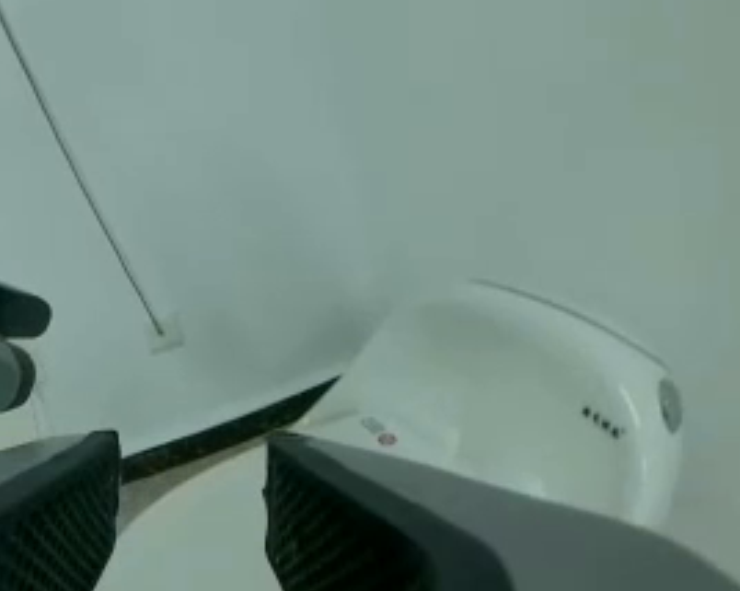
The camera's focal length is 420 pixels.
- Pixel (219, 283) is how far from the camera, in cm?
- 97.4cm.
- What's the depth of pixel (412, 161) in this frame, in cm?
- 93.8cm.
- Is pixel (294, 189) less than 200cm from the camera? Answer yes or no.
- Yes.
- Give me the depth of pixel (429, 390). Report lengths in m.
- 0.585m.
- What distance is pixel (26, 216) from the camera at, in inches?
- 25.3in.
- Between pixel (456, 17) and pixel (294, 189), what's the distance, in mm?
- 536mm.
